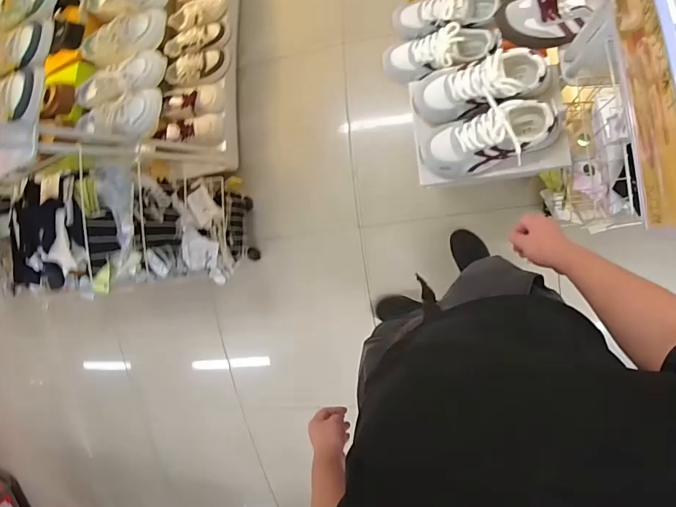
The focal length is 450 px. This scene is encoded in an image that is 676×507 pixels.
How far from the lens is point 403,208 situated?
1.42 meters

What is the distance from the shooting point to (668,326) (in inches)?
13.23

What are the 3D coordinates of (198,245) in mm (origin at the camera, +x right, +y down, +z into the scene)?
(-421, -21, 1284)

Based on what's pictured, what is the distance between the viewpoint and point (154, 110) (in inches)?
38.74

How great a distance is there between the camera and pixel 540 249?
537 millimetres

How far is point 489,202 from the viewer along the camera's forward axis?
1.31 meters

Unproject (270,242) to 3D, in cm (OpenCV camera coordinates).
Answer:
(-27.1, -4.1, 176.1)

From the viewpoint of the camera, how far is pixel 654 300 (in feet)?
1.19

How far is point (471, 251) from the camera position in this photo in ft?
4.54

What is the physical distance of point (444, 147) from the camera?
0.75 meters

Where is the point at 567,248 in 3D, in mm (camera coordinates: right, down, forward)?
(286, -5, 507)

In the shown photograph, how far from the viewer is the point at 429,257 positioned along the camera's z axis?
4.737ft
